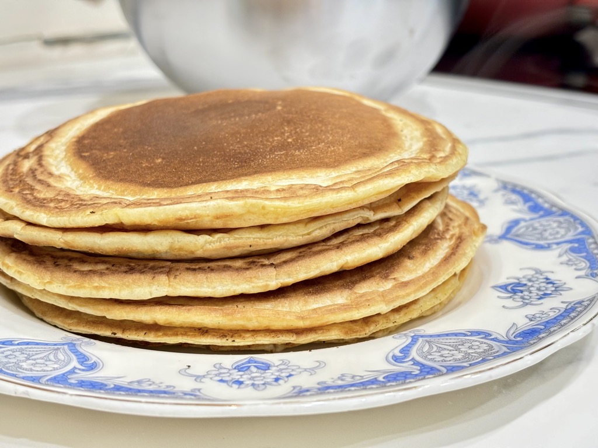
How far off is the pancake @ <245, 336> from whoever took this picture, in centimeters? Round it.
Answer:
35cm
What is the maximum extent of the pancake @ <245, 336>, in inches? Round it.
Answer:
6in
